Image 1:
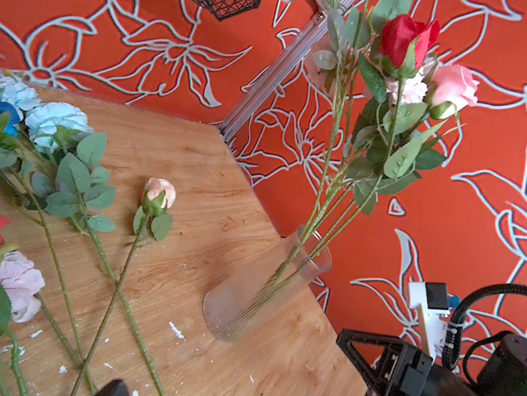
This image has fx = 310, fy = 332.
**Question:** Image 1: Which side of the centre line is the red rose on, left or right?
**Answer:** right

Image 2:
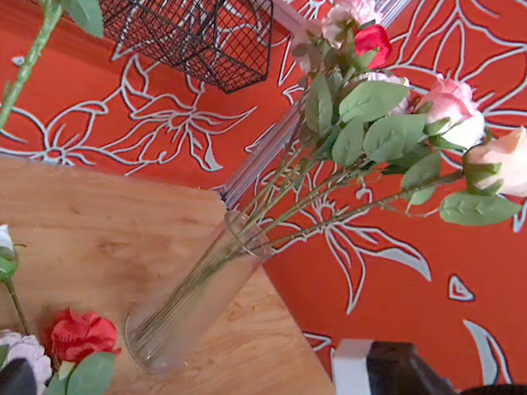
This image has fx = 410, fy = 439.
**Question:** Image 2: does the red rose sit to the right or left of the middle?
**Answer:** left

